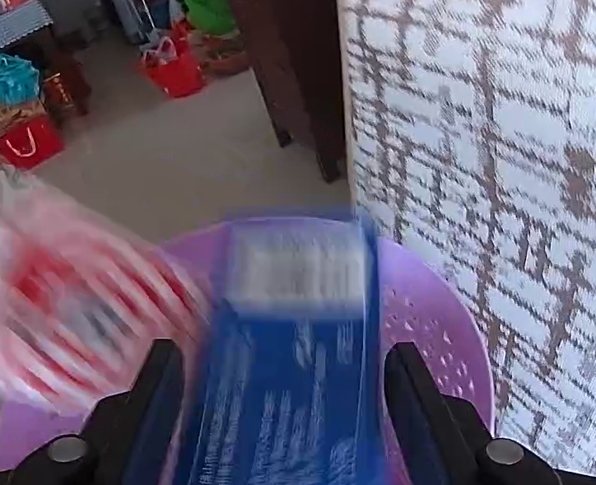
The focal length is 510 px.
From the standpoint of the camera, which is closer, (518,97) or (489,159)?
(518,97)

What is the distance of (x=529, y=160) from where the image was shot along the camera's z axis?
0.287 m

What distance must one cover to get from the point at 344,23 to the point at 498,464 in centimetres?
41.1

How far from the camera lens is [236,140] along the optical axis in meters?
2.046

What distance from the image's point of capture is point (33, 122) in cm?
242.9

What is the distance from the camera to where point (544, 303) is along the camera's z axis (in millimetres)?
320

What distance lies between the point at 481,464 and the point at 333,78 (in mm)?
1466

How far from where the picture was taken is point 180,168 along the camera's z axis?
2.004 metres

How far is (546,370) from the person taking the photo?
335 millimetres

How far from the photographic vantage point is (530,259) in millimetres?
321

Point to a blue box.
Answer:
[291,411]

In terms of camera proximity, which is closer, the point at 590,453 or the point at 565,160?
the point at 565,160

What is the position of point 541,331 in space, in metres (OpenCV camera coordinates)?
(0.175, 0.065, 0.331)

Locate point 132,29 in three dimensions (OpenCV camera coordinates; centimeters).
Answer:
(-132.6, -170.3, 363.9)

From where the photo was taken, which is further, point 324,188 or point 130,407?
point 324,188

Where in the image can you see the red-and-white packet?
(94,304)

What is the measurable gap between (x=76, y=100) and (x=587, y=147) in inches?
127.39

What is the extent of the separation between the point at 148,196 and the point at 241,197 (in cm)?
43.9

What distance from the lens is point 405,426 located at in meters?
0.093
